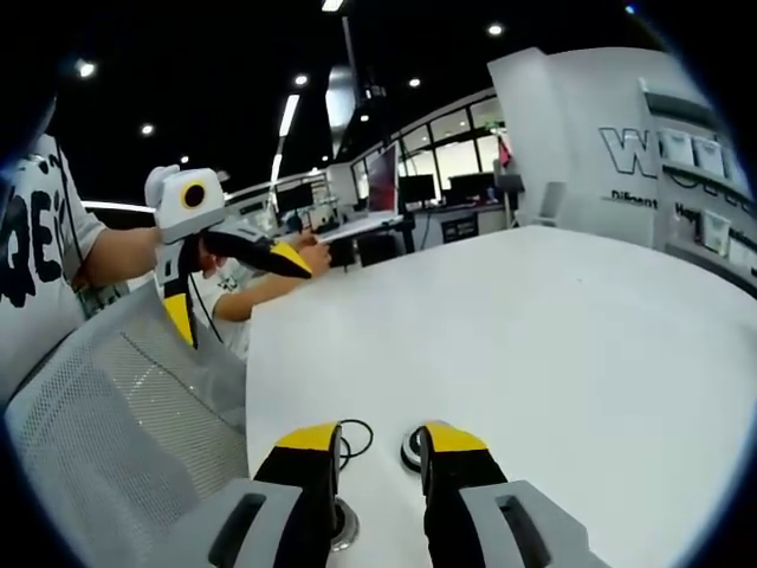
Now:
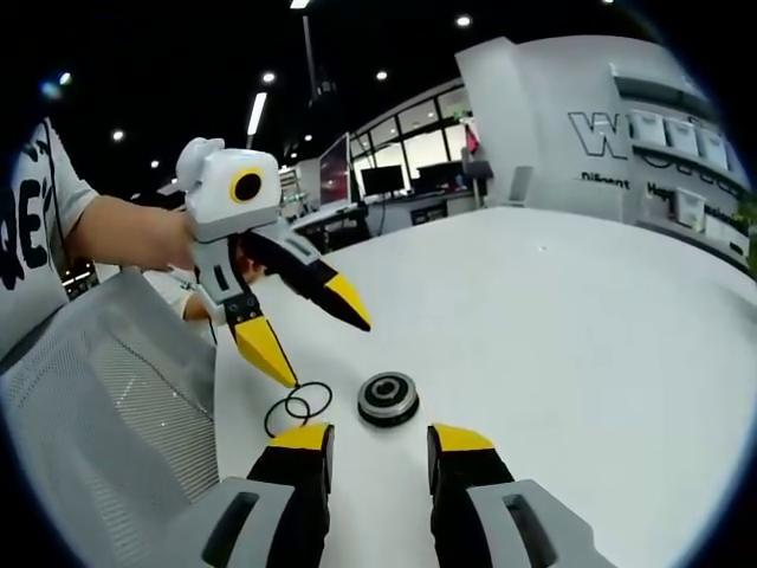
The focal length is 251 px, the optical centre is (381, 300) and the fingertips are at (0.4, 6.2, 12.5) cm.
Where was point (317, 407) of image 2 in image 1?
[359, 448]
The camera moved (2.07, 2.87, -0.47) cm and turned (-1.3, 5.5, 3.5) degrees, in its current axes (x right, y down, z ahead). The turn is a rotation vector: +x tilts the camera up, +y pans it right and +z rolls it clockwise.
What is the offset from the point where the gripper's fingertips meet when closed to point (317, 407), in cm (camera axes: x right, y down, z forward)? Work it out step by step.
Same point in image 1: (359, 448)
Lens distortion: too large to triangulate
Estimated depth ≈ 18.5 cm
Right of the camera ≈ -5.1 cm
Down from the camera ≈ 8.6 cm
From the fingertips = (right, down, depth) − fingertips = (-5.1, 8.6, 18.5) − (0.4, 6.2, 12.5) = (-5.5, 2.4, 6.0) cm
Between the fingers? no
